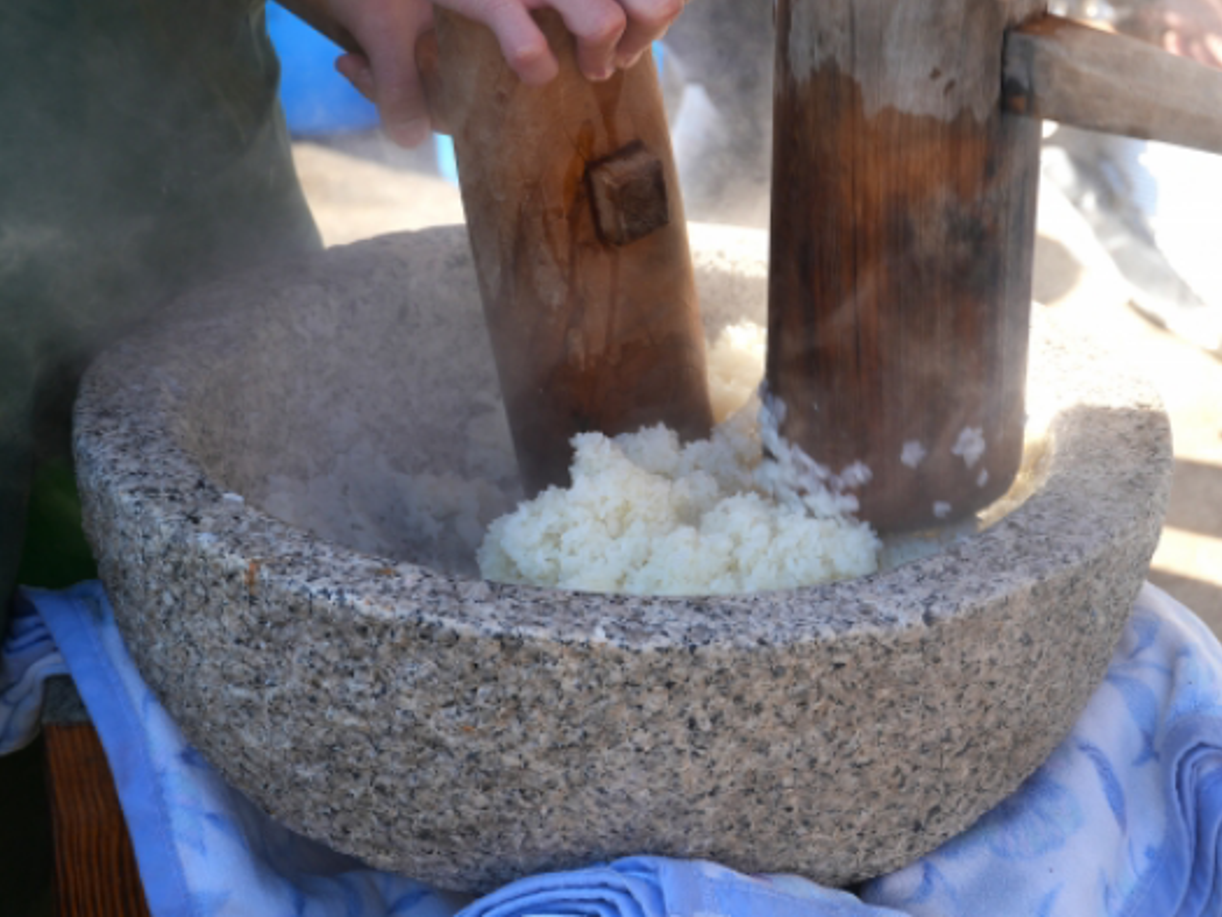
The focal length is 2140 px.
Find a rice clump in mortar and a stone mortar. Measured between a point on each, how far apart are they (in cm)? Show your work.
Rice clump in mortar: at (683, 517), depth ≈ 110.7 cm
Stone mortar: at (578, 676), depth ≈ 92.4 cm
Offset in the image plane ≈ 7.1 cm
Depth offset = 110.7 − 92.4 = 18.3 cm
Distance = √(offset in the image plane² + depth offset²) = √(7.1² + 18.3²) = 19.6 cm
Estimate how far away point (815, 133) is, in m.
1.023
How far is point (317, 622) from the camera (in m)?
0.941
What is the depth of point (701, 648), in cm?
92.4
